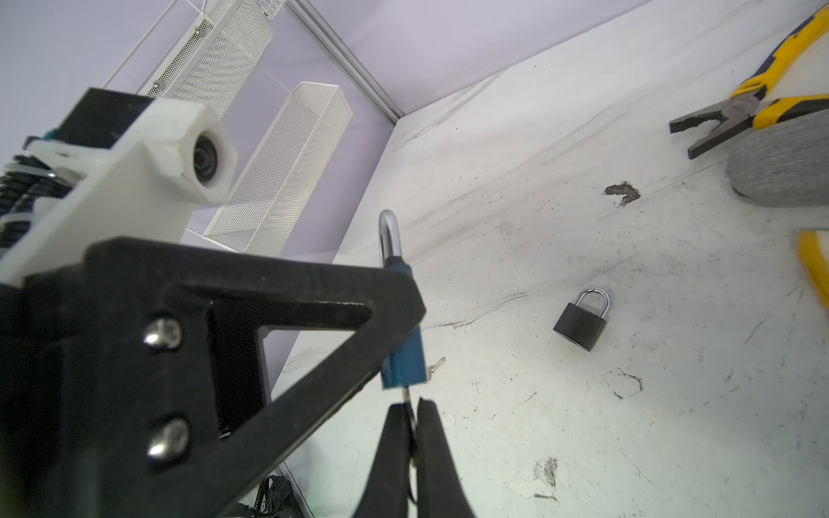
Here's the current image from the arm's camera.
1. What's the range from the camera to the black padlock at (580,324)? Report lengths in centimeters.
25.1
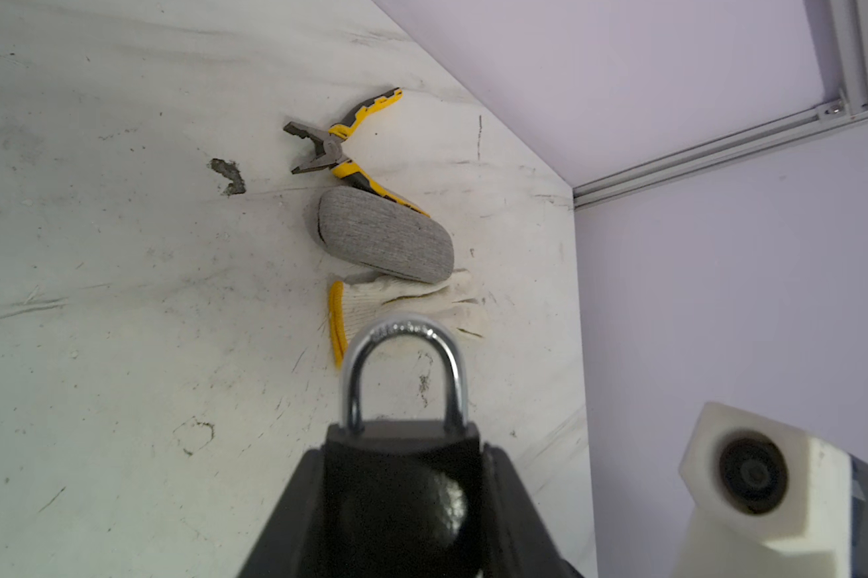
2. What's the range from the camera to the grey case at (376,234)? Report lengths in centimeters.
38.4
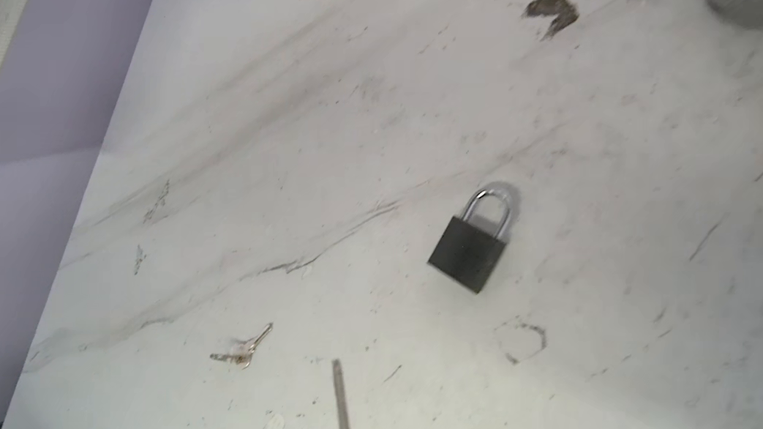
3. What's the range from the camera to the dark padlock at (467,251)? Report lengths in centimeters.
25.2
